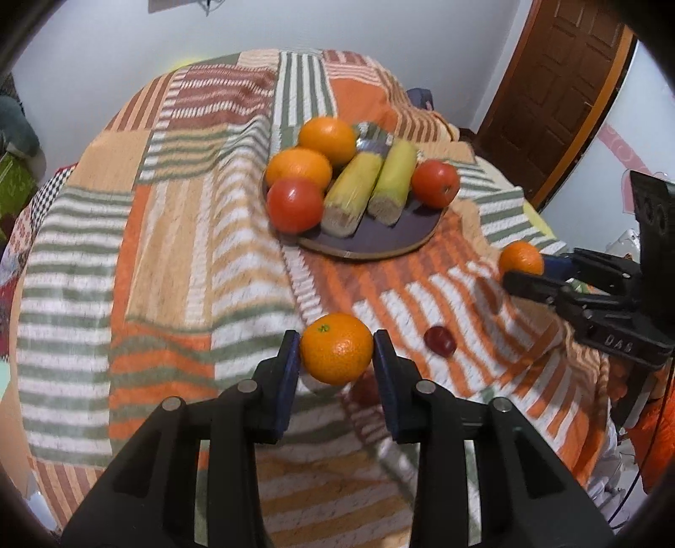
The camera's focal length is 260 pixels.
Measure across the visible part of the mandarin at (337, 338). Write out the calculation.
Real size ≈ 3.4 cm
Opposite edges: (331, 385), (341, 312)
Size in the image = √((341 − 331)² + (385 − 312)²) = 74 px
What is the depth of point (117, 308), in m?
0.162
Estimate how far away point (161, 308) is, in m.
0.166
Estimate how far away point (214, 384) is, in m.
0.146
